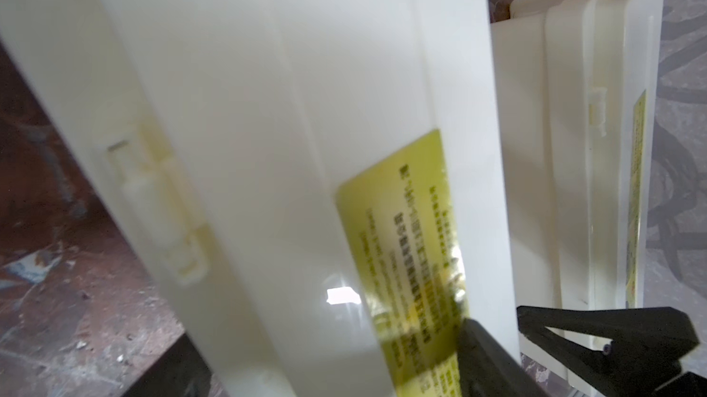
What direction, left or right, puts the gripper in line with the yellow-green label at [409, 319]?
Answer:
right
